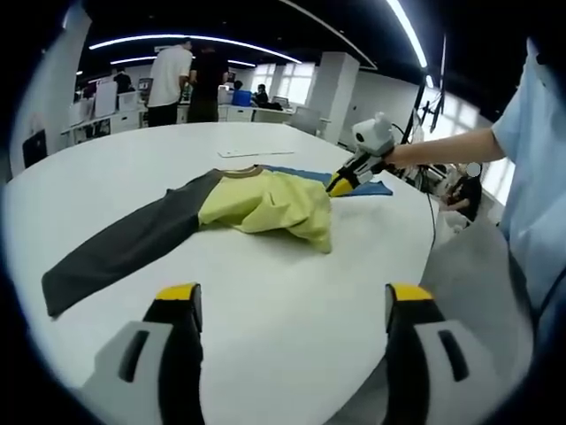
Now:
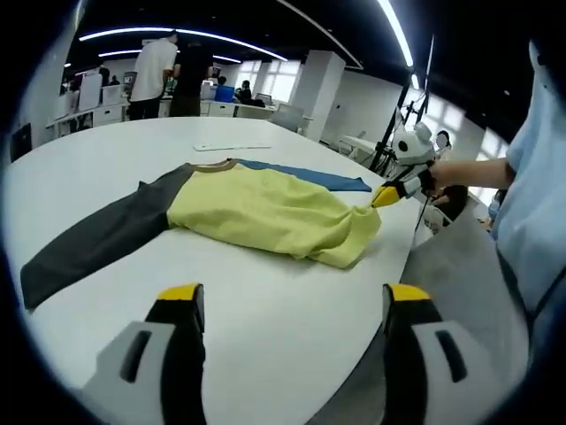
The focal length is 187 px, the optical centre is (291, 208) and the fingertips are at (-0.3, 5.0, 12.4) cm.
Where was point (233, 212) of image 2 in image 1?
[260, 215]
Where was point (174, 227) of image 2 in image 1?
[205, 229]
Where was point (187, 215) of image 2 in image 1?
[217, 218]
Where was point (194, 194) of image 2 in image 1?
[223, 198]
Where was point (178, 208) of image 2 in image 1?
[208, 211]
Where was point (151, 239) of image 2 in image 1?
[183, 241]
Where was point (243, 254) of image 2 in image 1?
[270, 255]
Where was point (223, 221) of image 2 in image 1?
[251, 223]
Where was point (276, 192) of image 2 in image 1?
[302, 196]
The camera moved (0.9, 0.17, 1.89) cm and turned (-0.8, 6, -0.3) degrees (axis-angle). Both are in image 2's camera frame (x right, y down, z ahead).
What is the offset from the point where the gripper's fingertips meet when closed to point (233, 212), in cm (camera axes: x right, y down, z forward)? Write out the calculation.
In image 1: (260, 215)
Lens distortion: small
With the camera's turn undone = (260, 215) rotated by (0.8, -6, 0.3) degrees = (239, 212)
Shift in x = 239 - 233 = 6 px, too small to triangulate
Estimated depth ≈ 23.9 cm
Right of the camera ≈ -7.7 cm
Down from the camera ≈ 0.6 cm
Offset = (right, down, depth) - fingertips = (-7.7, 0.6, 23.9) - (-0.3, 5.0, 12.4) = (-7.4, -4.4, 11.5) cm
If I closed now, would that point be between the fingertips? no
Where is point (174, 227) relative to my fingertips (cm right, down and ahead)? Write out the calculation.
In image 1: (205, 229)
Lens distortion: too large to triangulate
Estimated depth ≈ 22.8 cm
Right of the camera ≈ -16.6 cm
Down from the camera ≈ 2.7 cm
Offset = (right, down, depth) - fingertips = (-16.6, 2.7, 22.8) - (-0.3, 5.0, 12.4) = (-16.3, -2.3, 10.4) cm
If I closed now, would that point be between the fingertips? no
